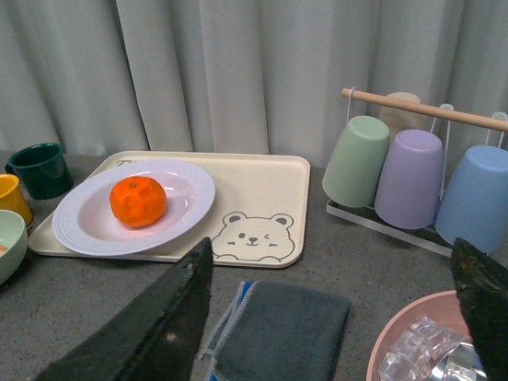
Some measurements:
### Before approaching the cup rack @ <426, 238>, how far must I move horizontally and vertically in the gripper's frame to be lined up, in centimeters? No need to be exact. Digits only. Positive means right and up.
[17, -26]

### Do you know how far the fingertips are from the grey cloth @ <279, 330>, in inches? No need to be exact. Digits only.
12

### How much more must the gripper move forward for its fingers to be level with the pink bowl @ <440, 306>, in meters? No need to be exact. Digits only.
0.13

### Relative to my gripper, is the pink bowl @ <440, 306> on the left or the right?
right

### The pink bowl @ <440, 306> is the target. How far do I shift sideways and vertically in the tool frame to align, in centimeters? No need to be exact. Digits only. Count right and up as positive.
[12, -19]

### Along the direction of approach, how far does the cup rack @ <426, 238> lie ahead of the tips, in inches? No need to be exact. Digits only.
12

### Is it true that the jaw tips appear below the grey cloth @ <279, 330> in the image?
no

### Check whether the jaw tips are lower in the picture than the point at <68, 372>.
no

